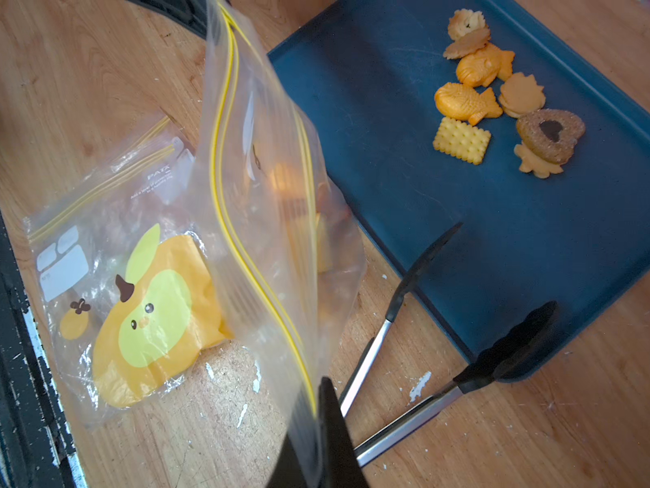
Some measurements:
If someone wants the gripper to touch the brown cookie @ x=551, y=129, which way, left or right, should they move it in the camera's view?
right
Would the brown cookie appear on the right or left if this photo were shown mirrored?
left
